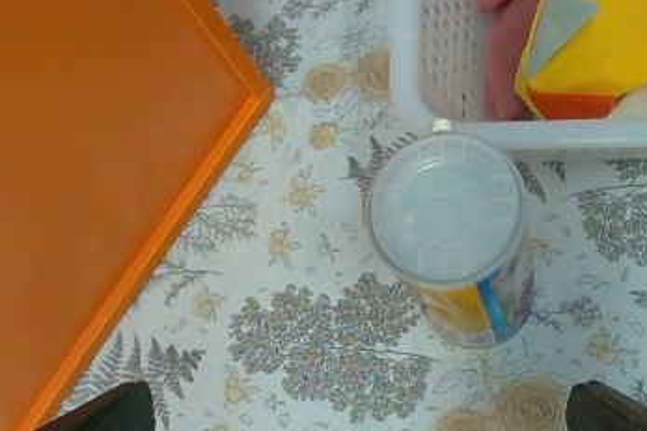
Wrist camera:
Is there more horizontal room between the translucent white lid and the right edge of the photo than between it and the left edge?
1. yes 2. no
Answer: 2.
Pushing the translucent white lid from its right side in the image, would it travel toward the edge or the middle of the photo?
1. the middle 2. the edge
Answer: 1.
